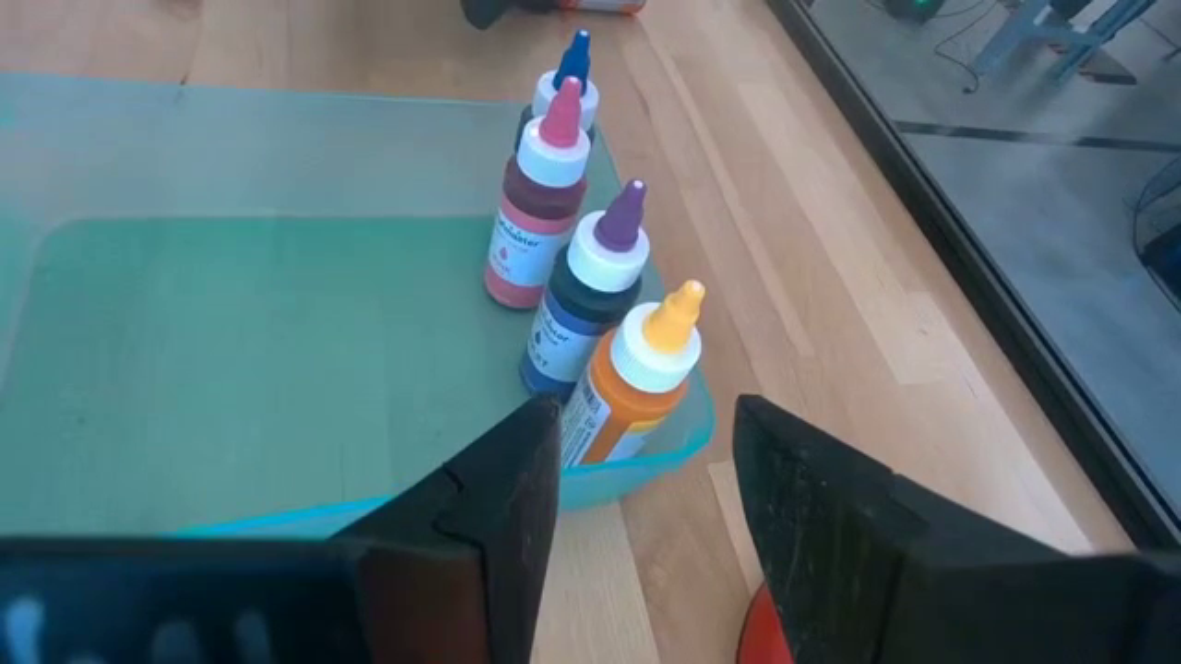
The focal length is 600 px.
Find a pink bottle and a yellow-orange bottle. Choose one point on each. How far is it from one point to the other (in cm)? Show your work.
Pink bottle: pixel (547, 165), depth ≈ 23.4 cm
Yellow-orange bottle: pixel (633, 384), depth ≈ 19.8 cm
Difference across the image ≈ 8.8 cm
Depth difference = 23.4 − 19.8 = 3.6 cm
Total distance = √(difference across the image² + depth difference²) = √(8.8² + 3.6²) = 9.5 cm
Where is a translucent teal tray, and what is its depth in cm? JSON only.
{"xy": [261, 342], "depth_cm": 25.7}
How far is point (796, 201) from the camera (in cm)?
42.3
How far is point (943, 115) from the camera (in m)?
2.319
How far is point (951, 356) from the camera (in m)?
0.375
